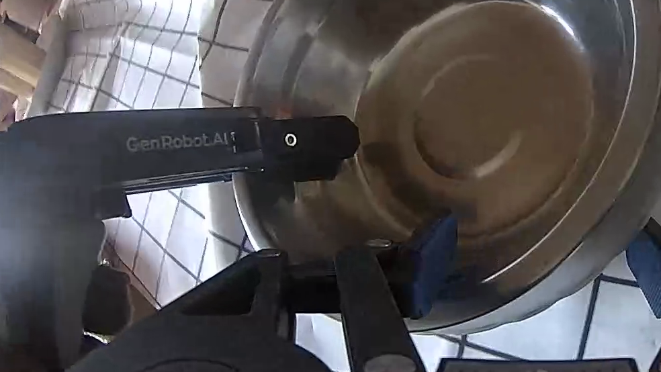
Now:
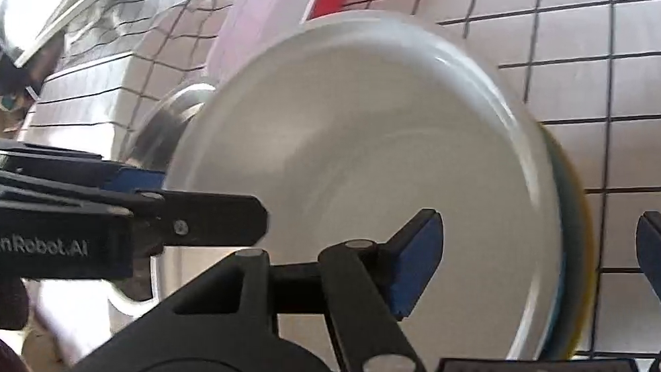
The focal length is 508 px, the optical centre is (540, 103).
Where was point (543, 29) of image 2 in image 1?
out of view
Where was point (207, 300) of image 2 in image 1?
on the gripper
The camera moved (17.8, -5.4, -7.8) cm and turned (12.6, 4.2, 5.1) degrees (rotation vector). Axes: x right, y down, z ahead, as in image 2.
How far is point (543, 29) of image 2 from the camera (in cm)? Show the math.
Same point in image 1: out of view, so can't triangulate
Depth ~ 30.2 cm
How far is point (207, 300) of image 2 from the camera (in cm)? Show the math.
Same point in image 1: it moves with the camera, so can't triangulate
Depth ~ 6.5 cm
